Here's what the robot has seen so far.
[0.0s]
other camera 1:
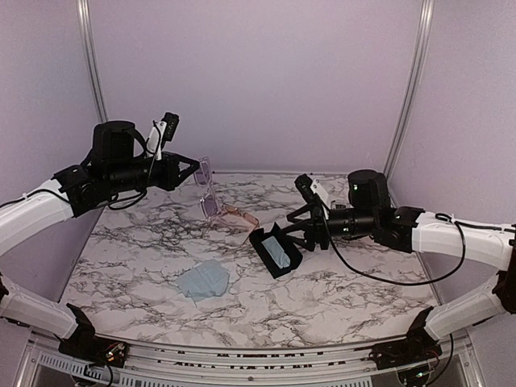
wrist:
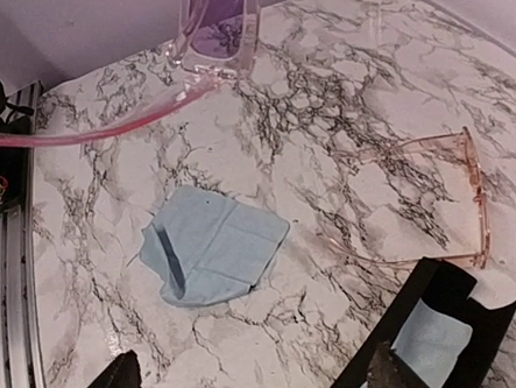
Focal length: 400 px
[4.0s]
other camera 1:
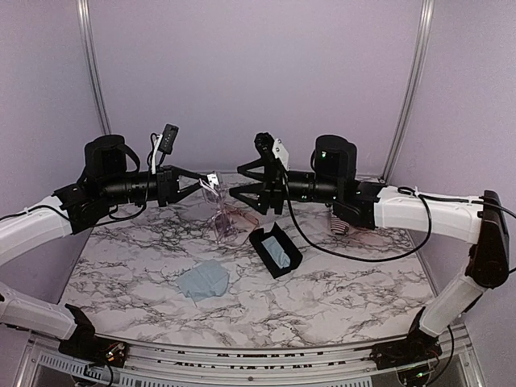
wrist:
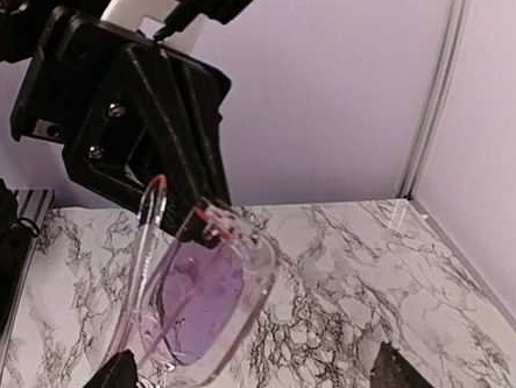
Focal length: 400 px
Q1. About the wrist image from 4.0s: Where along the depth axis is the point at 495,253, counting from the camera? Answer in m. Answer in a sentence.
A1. I'd say 0.615 m.

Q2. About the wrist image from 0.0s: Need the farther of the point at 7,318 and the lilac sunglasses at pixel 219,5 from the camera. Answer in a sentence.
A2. The point at 7,318 lies farther out.

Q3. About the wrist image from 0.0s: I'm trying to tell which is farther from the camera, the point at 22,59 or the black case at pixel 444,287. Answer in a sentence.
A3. The point at 22,59 is deeper.

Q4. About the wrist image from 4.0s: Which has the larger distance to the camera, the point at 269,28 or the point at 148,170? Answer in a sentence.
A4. That's the point at 269,28.

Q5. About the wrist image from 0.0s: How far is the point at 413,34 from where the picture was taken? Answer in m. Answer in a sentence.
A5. The depth is 0.563 m.

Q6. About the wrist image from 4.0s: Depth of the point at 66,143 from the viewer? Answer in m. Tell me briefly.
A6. Roughly 0.169 m.

